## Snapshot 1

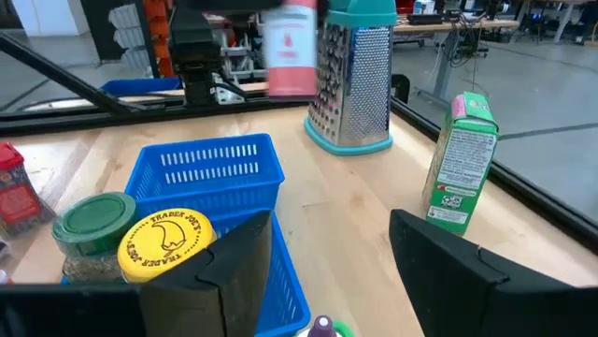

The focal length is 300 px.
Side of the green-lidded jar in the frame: left.
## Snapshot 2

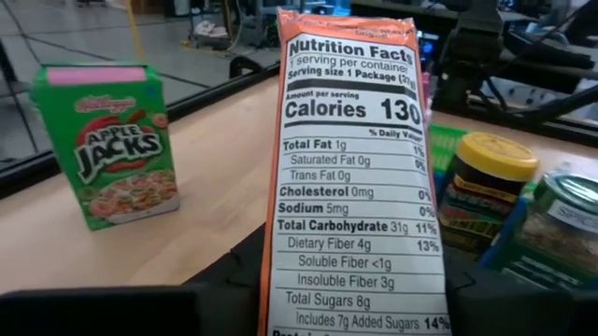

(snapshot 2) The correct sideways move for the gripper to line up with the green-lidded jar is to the right.
